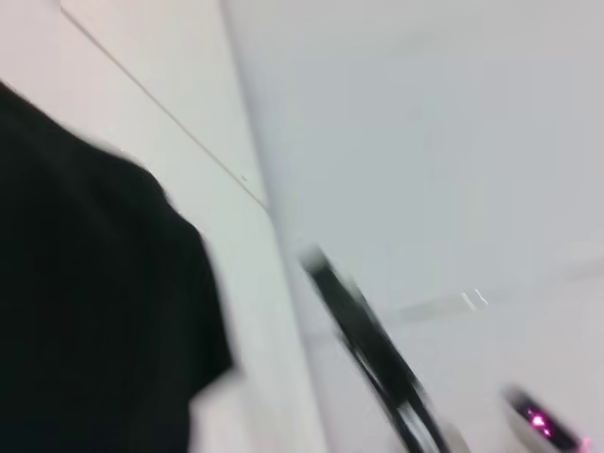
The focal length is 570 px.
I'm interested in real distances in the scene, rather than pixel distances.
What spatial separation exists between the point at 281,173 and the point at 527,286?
0.345m

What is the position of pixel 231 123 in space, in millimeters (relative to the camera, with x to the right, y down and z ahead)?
(-81, -135, 732)

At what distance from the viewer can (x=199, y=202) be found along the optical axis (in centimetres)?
52.8

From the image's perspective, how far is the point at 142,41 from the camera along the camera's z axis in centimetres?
50.2

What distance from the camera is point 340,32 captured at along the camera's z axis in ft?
2.595

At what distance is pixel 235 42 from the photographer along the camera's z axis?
826 millimetres

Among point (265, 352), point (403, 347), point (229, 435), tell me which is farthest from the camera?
point (403, 347)

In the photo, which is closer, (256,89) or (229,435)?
(229,435)

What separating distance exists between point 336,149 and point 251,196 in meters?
0.137

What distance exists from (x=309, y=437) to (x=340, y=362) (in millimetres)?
105

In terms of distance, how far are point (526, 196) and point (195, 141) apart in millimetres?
412

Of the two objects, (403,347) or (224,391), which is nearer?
(224,391)

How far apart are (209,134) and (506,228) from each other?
379 mm

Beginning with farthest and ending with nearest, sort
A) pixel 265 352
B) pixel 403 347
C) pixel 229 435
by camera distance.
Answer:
pixel 403 347 > pixel 265 352 > pixel 229 435

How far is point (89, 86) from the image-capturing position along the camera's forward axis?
379mm

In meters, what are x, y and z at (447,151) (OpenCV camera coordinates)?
(0.195, -0.100, 0.742)

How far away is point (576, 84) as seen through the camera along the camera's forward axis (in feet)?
2.353

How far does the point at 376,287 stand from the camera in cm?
74.2

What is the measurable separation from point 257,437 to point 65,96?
32.1cm

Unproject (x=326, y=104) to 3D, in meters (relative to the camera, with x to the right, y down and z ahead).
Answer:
(0.041, -0.171, 0.786)

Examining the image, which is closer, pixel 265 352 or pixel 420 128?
pixel 265 352

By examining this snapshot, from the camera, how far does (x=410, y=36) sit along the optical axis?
0.769 metres

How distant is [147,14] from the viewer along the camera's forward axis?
53.7 centimetres
